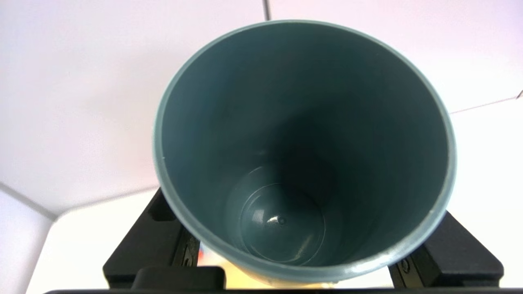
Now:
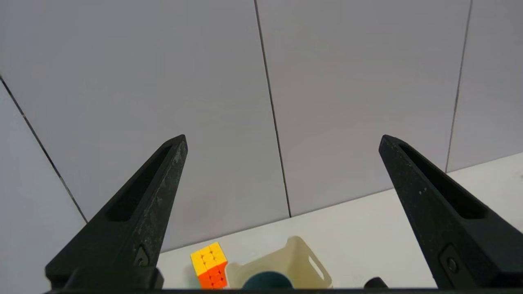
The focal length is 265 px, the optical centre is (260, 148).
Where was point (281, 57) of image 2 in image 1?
out of view
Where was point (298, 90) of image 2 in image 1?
out of view
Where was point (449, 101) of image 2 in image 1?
out of view
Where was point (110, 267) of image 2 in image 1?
on the gripper
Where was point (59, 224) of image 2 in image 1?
out of view
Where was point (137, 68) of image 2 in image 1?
out of view
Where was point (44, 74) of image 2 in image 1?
out of view
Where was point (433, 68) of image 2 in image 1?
out of view
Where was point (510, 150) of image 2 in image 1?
out of view
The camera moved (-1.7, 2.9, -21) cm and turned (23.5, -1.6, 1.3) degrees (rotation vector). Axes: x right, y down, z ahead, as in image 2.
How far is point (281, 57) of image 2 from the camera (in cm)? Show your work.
Same point in image 1: out of view, so can't triangulate
Depth ~ 45.4 cm
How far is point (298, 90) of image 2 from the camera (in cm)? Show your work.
Same point in image 1: out of view, so can't triangulate
Depth ~ 48.5 cm
